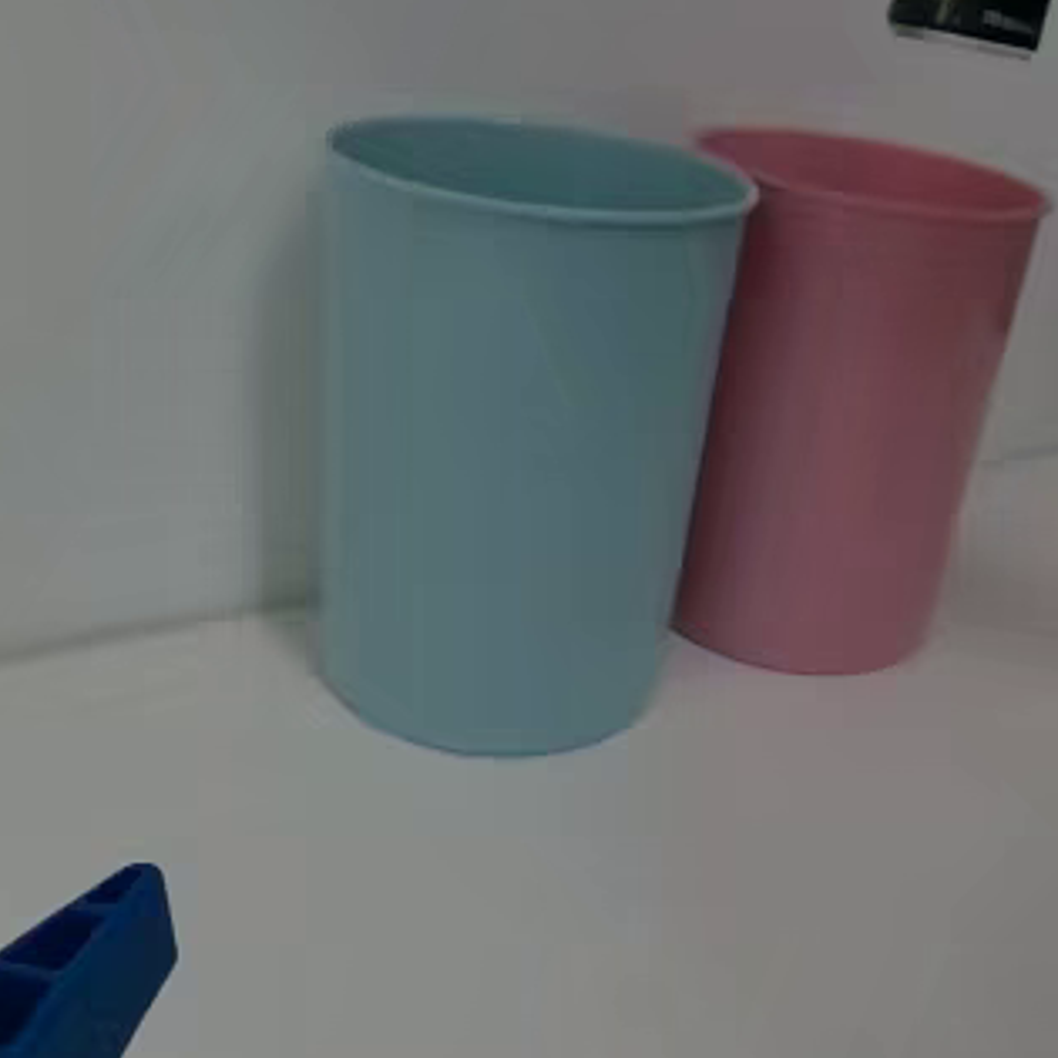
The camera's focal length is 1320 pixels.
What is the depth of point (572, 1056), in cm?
37.0
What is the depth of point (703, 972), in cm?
40.9
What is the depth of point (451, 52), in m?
0.541
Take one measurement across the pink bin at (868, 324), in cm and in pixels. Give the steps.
Actual span ≈ 25.5 cm
Opposite edges: (846, 670), (876, 143)
Span in pixels = √((876 − 846)² + (670 − 143)²) = 528 px
